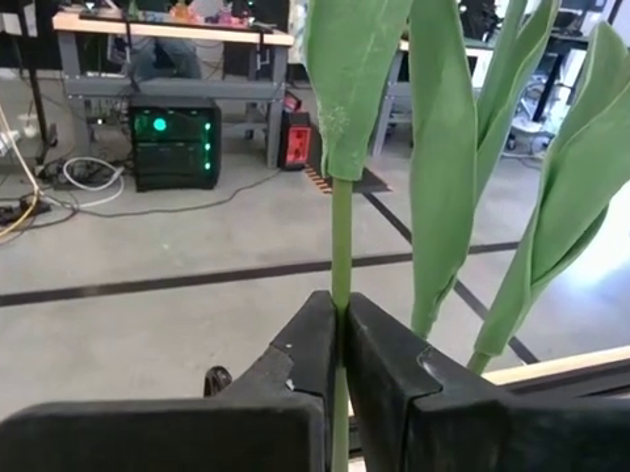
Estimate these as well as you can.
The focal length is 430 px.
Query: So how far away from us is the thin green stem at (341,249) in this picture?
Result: 10 cm.
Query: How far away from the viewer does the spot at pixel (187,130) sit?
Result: 238 cm.
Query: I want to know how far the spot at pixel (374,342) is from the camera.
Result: 8 cm.
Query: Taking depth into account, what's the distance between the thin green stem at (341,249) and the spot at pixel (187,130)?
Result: 247 cm.
